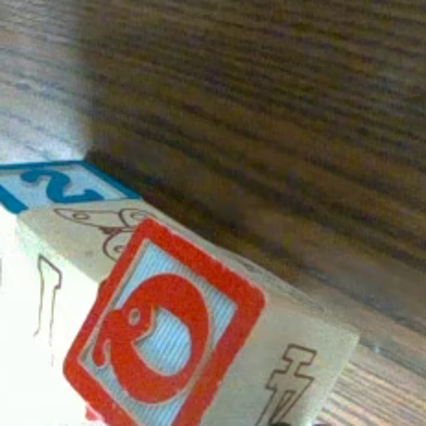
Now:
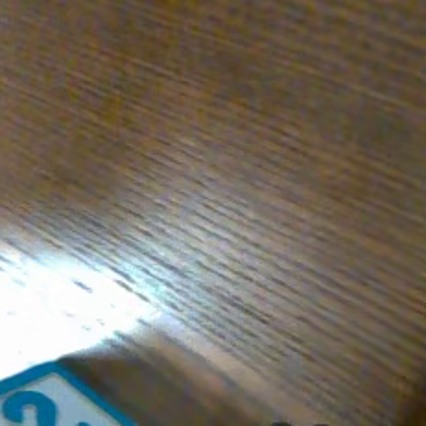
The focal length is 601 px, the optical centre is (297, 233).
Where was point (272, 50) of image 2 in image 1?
out of view
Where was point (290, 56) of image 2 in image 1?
out of view
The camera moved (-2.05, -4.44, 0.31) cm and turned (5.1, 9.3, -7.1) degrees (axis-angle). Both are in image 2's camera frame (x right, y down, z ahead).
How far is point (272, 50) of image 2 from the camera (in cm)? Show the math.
In image 1: out of view, so can't triangulate
Estimated depth ≈ 10.4 cm
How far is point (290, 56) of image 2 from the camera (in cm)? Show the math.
In image 1: out of view, so can't triangulate
Estimated depth ≈ 10.3 cm
